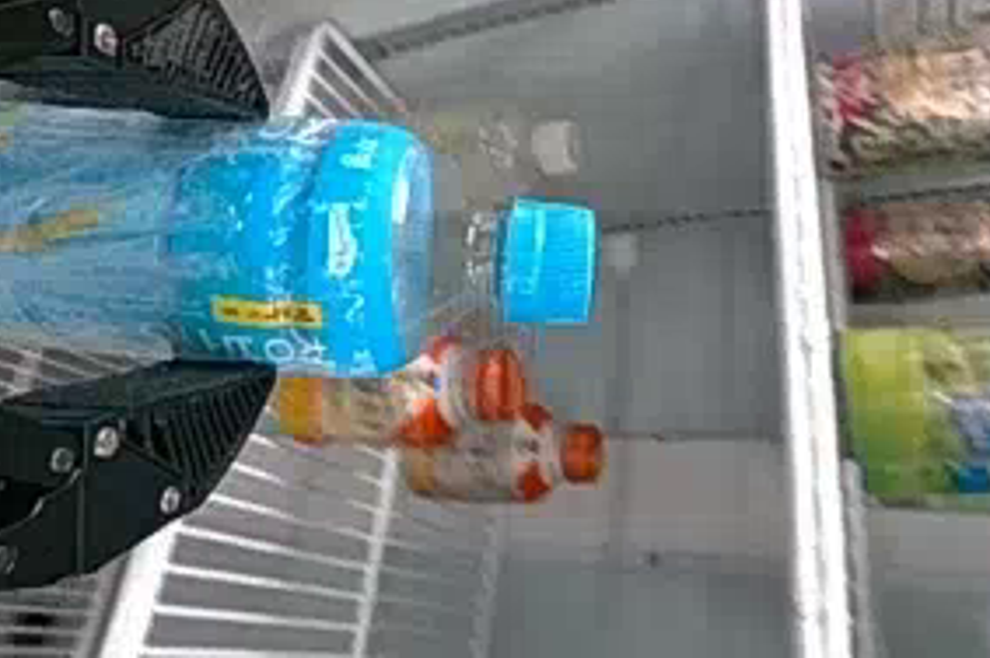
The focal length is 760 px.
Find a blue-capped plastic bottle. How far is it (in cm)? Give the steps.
Position in the image: (285, 246)
Endpoints: (228, 359), (245, 126)
Span in the image = √((245 − 228)² + (359 − 126)²) = 234 px
Actual span ≈ 5.8 cm
Depth = focal length × actual span ÷ span in the image = 760 × 5.8 ÷ 234 = 18.8 cm
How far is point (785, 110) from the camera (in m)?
0.31
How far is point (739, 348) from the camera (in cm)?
63.1
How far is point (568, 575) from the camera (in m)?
0.60
